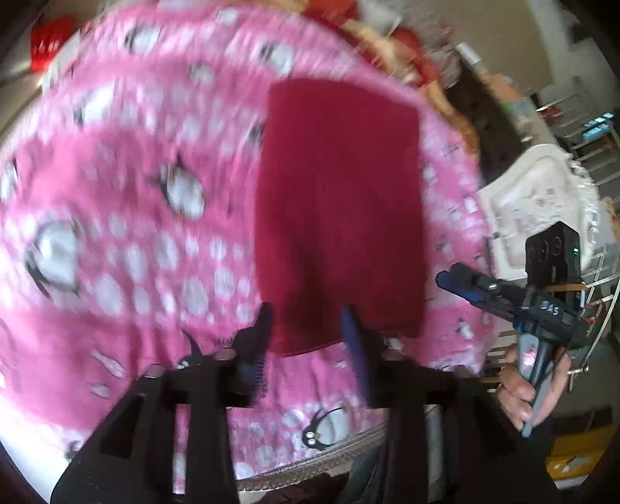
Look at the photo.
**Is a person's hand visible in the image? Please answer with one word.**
Yes

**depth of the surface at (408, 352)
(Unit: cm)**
24.3 cm

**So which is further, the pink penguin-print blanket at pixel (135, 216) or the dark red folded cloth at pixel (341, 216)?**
the dark red folded cloth

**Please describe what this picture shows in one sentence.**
A dark red folded cloth lies on a pink penguin-print fabric in front of a black gripper, while a hand at the right holds a black device.

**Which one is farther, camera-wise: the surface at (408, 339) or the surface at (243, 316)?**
the surface at (408, 339)

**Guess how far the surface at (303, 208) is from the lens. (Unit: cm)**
16.9 cm

